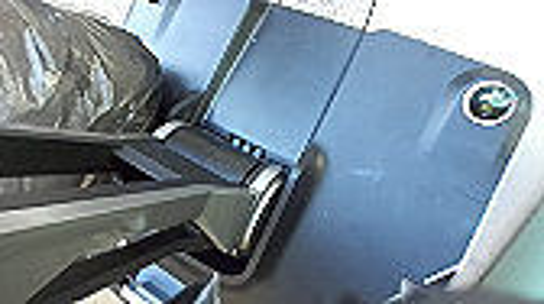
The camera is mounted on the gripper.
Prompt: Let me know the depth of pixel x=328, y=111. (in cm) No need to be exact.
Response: Depth: 40cm.

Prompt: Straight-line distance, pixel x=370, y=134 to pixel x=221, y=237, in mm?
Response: Best guess: 228mm.

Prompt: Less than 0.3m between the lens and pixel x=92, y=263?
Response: yes

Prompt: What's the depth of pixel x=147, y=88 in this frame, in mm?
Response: About 406mm.

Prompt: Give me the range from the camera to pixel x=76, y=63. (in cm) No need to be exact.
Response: It's about 32cm away.

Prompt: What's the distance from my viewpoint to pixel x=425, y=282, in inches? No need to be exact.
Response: It's about 14in away.

